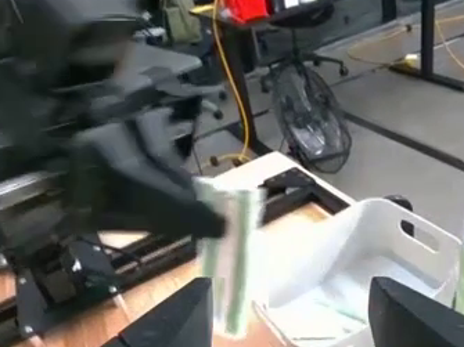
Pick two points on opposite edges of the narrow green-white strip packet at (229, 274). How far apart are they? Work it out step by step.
Physical span ≈ 8.0 cm
Edge pixels: (229, 188), (229, 336)
Apparent span = 336 - 188 = 148 px
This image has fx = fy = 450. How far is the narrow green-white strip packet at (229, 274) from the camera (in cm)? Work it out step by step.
Depth = focal length · physical span / apparent span = 450 · 8.0 / 148 = 24.3 cm
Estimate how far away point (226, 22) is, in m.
2.21
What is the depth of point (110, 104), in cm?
24.0
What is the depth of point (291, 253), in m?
0.49
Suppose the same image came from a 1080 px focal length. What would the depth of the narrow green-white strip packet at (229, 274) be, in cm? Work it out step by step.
Depth = focal length · physical span / apparent span = 1080 · 8.0 / 148 = 58.4 cm
